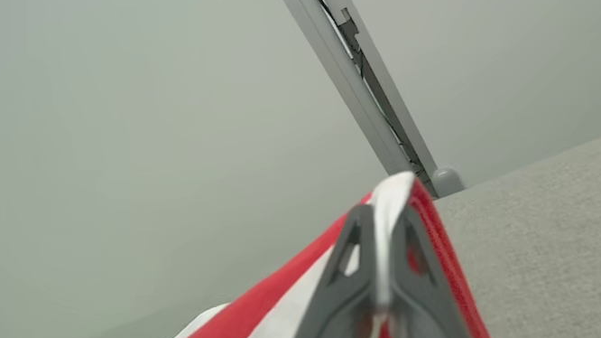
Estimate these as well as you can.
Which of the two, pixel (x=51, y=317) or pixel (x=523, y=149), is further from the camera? pixel (x=51, y=317)
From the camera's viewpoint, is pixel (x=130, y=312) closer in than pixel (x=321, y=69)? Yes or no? no
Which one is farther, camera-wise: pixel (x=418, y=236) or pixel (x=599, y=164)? pixel (x=599, y=164)
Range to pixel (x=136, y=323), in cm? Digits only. 49.3
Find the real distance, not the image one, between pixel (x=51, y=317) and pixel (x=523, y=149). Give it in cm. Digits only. 95.0
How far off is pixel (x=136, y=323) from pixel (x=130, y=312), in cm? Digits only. 44.9
